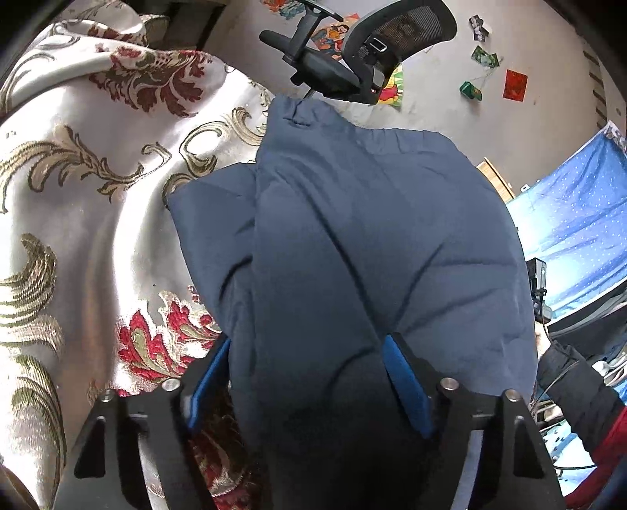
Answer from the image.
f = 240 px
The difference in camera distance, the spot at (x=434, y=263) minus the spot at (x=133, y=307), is 0.034 metres.
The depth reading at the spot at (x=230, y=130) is 0.196 metres.
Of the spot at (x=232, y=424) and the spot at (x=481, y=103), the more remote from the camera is the spot at (x=481, y=103).
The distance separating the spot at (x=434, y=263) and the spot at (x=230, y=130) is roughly 0.212 metres.
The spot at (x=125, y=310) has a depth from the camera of 0.092 metres.
